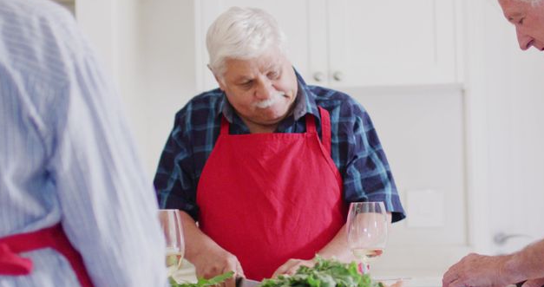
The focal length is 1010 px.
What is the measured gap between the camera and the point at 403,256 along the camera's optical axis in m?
3.68

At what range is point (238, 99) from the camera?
8.40 feet

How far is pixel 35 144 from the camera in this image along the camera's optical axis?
1.21 m

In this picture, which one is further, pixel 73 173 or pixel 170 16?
pixel 170 16

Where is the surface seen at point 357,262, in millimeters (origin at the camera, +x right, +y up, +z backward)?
(151, -212, -1798)

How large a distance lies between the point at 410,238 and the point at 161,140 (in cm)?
103

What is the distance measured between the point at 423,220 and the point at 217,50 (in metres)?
1.47

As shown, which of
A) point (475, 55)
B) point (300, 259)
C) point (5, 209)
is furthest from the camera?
point (475, 55)

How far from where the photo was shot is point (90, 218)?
1.22 metres

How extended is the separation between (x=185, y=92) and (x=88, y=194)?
8.99 feet

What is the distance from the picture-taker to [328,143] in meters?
2.57

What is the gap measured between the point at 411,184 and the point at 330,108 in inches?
46.7

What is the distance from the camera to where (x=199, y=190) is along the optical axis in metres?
2.61

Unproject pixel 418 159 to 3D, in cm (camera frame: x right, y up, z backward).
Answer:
(54, -6, -371)

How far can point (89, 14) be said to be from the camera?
3.60 m

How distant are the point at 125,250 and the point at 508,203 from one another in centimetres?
267

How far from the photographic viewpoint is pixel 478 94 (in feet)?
11.5

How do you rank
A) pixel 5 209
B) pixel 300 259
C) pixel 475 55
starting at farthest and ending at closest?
pixel 475 55 > pixel 300 259 > pixel 5 209

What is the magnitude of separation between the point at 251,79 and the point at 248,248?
16.5 inches

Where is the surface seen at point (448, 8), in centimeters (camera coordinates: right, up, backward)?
(61, 47, -346)

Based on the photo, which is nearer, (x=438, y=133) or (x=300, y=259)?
(x=300, y=259)

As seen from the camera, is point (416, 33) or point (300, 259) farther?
point (416, 33)

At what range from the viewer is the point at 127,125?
50.2 inches
